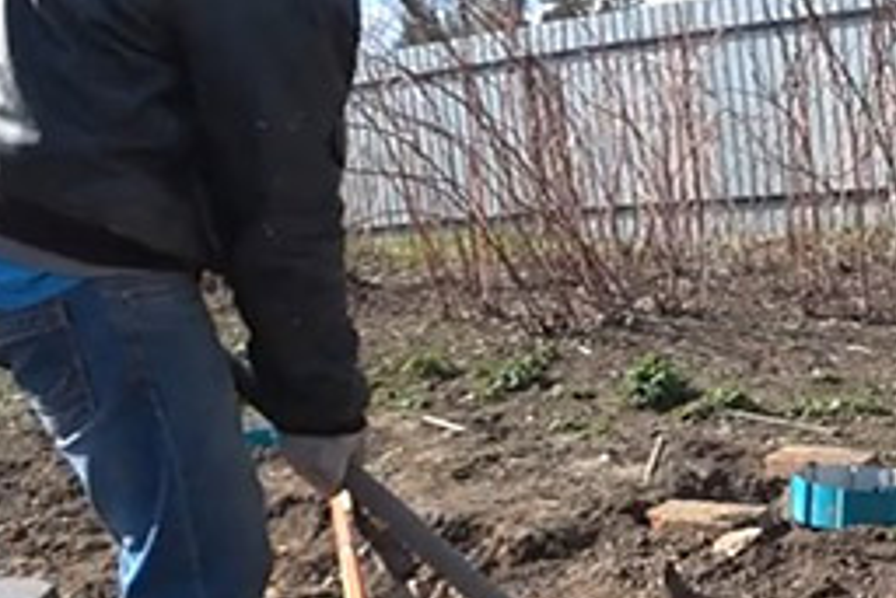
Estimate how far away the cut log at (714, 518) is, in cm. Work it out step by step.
Edges: (645, 511), (762, 520)
Real span ~ 28.8 cm
Apparent span = sqrt((762 - 645)**2 + (520 - 511)**2) = 117 px
Focal length ~ 1690 px
Depth = focal length * real span / apparent span = 1690 * 28.8 / 117 = 416.0 cm
